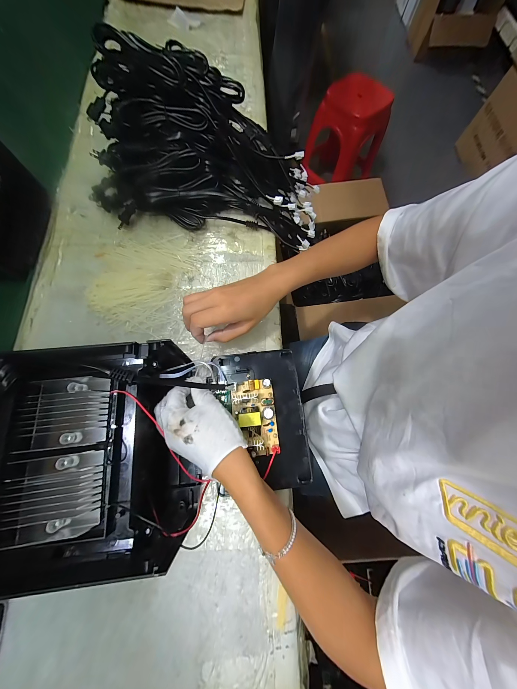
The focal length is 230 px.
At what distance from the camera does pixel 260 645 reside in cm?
26.3

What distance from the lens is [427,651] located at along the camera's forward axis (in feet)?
0.625

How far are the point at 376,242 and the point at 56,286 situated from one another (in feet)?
1.723

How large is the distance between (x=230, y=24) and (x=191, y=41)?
0.112 meters

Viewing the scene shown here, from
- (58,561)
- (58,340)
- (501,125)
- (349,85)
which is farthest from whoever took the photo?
(501,125)

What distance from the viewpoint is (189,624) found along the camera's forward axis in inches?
10.48

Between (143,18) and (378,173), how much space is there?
5.323 ft

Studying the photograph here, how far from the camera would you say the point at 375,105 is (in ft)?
3.413

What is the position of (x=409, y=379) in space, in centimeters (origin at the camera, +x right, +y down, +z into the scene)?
(17.5, 4.1, 26.0)

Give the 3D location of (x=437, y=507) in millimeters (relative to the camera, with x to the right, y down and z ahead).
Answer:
(165, 151, 209)

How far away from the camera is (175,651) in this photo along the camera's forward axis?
260 millimetres

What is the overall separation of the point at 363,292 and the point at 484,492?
2.265 feet

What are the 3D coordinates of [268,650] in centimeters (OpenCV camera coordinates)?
(1.2, 35.5, 26.1)

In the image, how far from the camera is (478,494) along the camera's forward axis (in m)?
0.189

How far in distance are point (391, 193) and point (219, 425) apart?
7.200 feet

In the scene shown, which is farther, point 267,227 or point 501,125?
point 501,125

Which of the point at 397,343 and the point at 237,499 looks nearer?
the point at 237,499

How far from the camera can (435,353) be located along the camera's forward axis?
0.759 ft

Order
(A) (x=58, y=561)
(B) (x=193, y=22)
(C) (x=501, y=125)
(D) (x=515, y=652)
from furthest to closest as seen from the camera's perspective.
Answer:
(C) (x=501, y=125)
(B) (x=193, y=22)
(A) (x=58, y=561)
(D) (x=515, y=652)

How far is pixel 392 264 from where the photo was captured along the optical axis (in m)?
0.345

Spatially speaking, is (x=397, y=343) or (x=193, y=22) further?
(x=193, y=22)

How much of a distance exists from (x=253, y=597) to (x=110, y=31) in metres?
0.793

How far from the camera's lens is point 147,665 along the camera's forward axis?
0.838 ft
